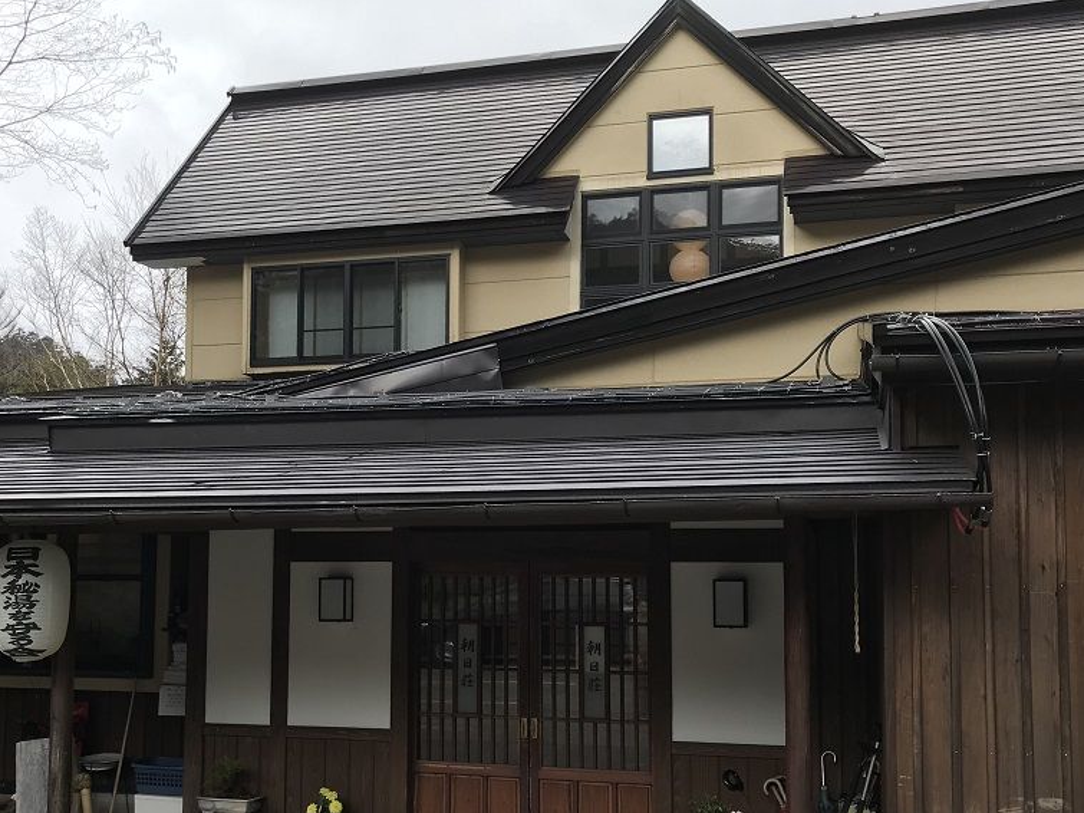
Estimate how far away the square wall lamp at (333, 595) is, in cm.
923.4
